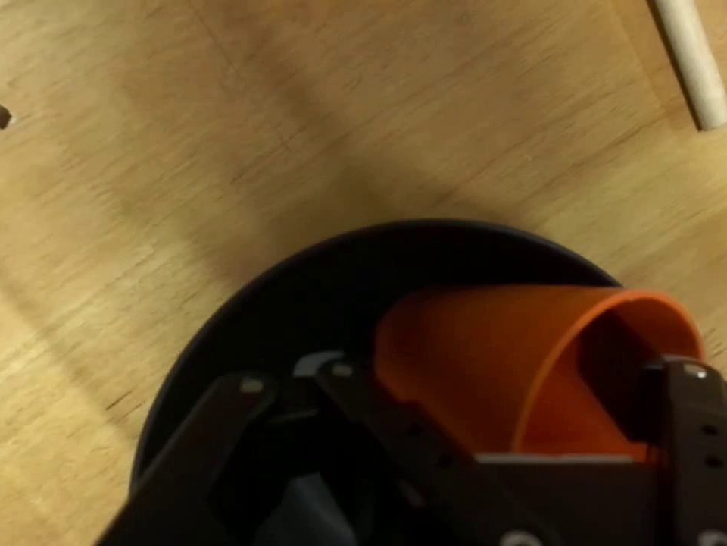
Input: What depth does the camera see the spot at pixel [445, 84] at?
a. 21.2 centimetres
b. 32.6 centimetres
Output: a
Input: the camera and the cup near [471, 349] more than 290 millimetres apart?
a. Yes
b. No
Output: b
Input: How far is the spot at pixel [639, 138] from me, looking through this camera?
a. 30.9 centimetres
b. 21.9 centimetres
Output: b
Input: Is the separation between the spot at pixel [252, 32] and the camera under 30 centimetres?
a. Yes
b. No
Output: a
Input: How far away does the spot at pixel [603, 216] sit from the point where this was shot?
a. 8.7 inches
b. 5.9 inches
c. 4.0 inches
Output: a
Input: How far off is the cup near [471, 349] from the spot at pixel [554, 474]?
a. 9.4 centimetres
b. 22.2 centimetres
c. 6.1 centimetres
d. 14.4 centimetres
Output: c
